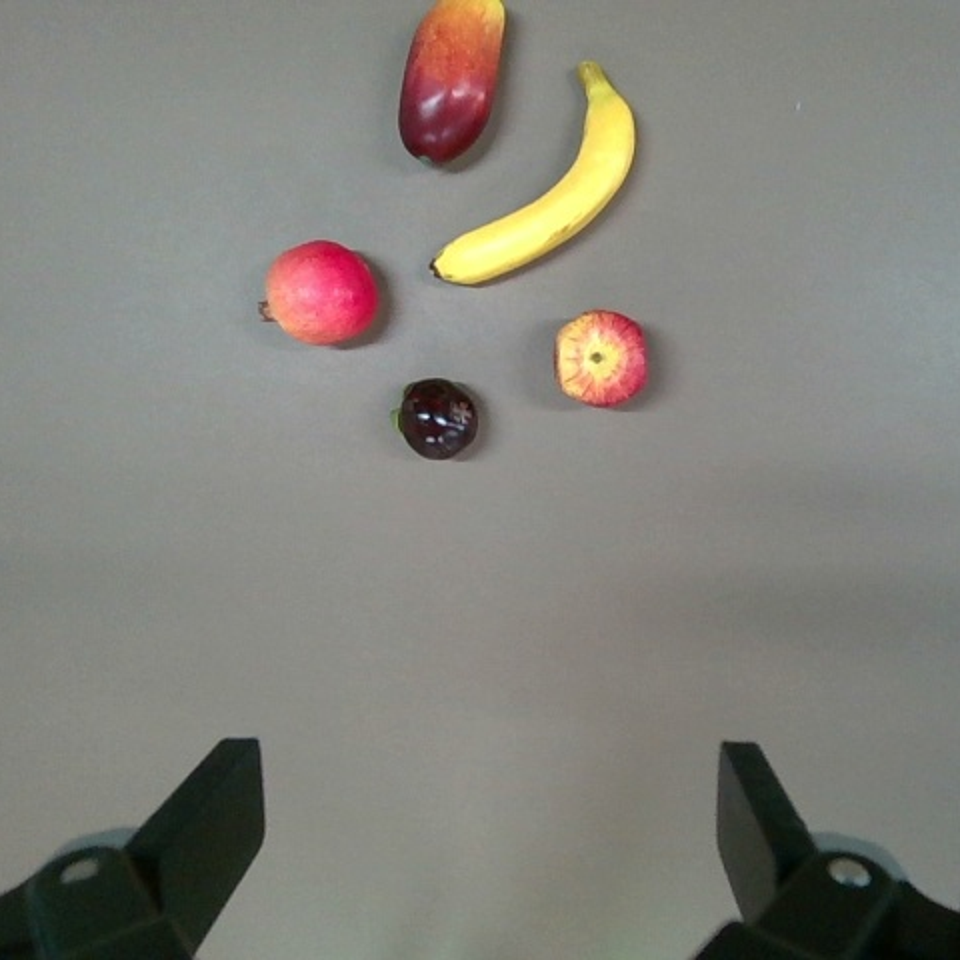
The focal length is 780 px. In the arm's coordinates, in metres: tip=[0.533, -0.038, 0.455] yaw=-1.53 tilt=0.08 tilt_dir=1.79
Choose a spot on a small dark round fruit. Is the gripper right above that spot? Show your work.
Small dark round fruit: pixel (437, 419)
Where the gripper would land: (571, 506)
Offset right in the image ≈ -0.096 m
Offset up in the image ≈ 0.073 m
Image right, in the arm's axes = (cos(yaw), sin(yaw)) = (cos(-1.53), sin(-1.53)) = (0.041, -0.999)
Image up, in the arm's axes = (-sin(yaw), cos(yaw)) = (0.999, 0.041)
Move = offset right × image right + offset up × image up = -0.096 × (0.041, -0.999) + 0.073 × (0.999, 0.041) = (0.069, 0.099) m
New position = tip + move = (0.533, -0.038) + (0.069, 0.099) = (0.602, 0.061) m
Distance to move = √(0.069² + 0.099²) = 0.121 m
Lined up (within 0.02 m)? 0.121 ≥ 0.02, so no
